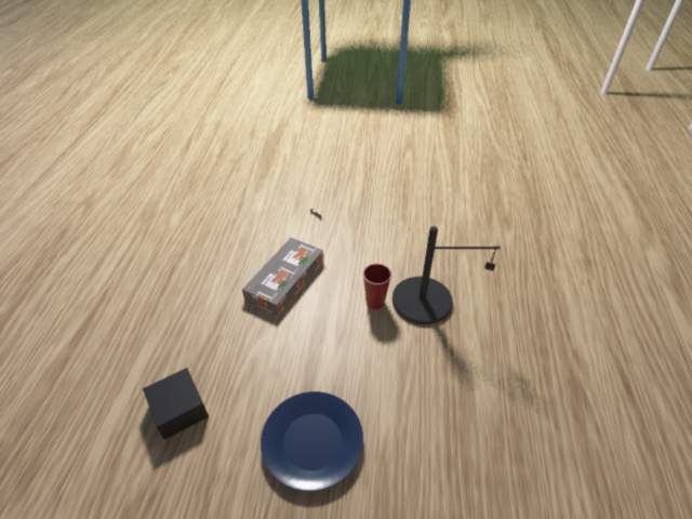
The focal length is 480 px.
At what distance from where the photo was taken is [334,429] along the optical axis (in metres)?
1.027

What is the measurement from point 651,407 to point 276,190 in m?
1.199

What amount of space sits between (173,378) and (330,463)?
38.3 cm

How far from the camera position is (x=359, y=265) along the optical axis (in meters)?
1.373

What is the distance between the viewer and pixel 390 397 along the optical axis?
108.4 cm

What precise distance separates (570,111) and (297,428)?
5.582 ft

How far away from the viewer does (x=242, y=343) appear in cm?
118.8

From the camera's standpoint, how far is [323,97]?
2079mm

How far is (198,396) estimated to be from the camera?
1.022 m

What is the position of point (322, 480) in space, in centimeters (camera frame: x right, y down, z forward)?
(-4.5, 43.2, 94.4)

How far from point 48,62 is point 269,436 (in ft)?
7.494

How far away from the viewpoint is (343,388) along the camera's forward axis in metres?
1.099

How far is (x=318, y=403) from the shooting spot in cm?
106.1

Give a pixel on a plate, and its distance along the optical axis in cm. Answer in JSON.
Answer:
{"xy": [311, 441], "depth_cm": 100.9}

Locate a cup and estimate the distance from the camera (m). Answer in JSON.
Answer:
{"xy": [376, 290], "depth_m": 1.193}

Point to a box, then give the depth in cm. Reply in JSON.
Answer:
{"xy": [283, 276], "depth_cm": 128.5}

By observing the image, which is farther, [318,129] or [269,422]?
[318,129]

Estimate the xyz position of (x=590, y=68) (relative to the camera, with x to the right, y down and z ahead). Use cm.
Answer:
(115.1, -89.7, 227.0)

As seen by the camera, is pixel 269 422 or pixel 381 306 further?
pixel 381 306

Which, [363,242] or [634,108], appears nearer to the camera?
[363,242]
